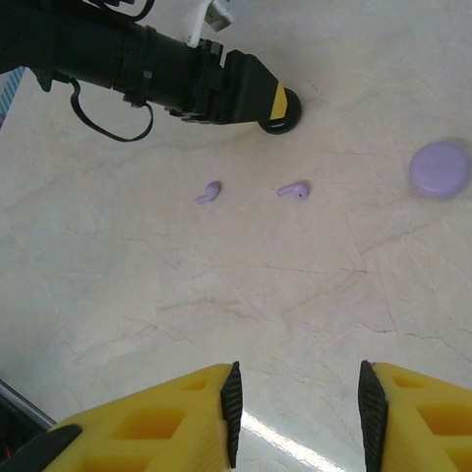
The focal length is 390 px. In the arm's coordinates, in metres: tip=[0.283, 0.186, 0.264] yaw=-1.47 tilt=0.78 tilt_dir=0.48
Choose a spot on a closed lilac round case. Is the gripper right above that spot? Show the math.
Closed lilac round case: at (440, 169)
Going straight down, the gripper lands at: (401, 349)
Gap right in the image ≈ 0.044 m
Gap up in the image ≈ 0.145 m
Image right, in the arm's axes = (cos(yaw), sin(yaw)) = (cos(-1.47), sin(-1.47)) = (0.101, -0.995)
Image up, in the arm's axes = (-sin(yaw), cos(yaw)) = (0.995, 0.101)
Move = gap right × image right + gap up × image up = 0.044 × (0.101, -0.995) + 0.145 × (0.995, 0.101) = (0.149, -0.029) m
Goal = tip + move = (0.283, 0.186) + (0.149, -0.029) = (0.432, 0.157) m
Distance to move = √(0.149² + (-0.029)²) = 0.152 m
Lined up (within 0.02 m)? 0.152 ≥ 0.02, so no
